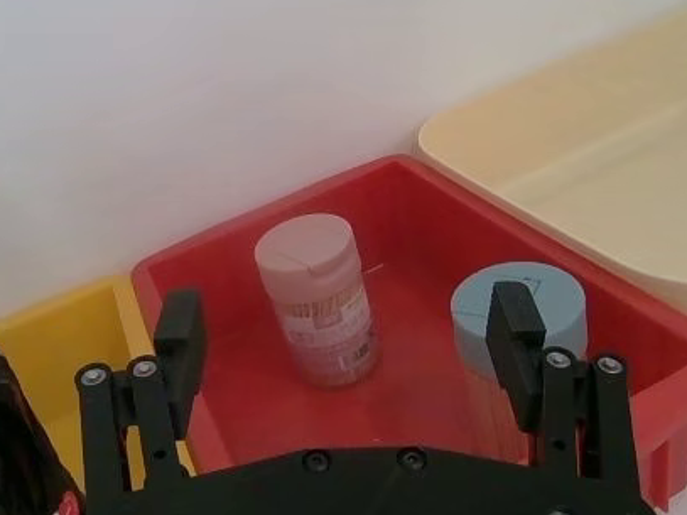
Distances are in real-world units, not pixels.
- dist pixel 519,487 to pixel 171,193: 31.7 centimeters
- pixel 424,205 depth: 40.0 centimeters
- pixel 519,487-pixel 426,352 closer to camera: pixel 519,487
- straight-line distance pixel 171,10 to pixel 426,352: 23.1 centimeters
